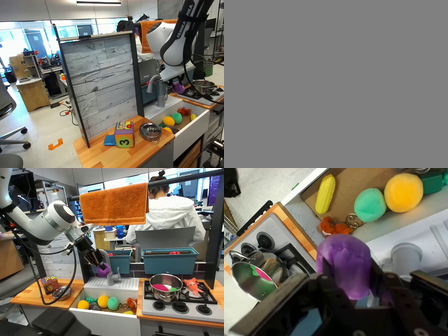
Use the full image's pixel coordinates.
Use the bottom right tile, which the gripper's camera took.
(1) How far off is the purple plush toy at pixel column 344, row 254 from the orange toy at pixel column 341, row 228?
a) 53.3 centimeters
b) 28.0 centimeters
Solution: b) 28.0 centimeters
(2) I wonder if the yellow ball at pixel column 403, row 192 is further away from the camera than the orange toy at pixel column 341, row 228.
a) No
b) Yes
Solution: a) No
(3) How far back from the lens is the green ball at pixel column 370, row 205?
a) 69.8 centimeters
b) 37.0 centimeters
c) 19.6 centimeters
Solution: b) 37.0 centimeters
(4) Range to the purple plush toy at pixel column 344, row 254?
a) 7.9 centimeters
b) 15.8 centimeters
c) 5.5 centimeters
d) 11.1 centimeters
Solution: b) 15.8 centimeters
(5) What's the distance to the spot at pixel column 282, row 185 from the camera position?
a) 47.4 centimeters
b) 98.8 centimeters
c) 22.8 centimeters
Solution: b) 98.8 centimeters
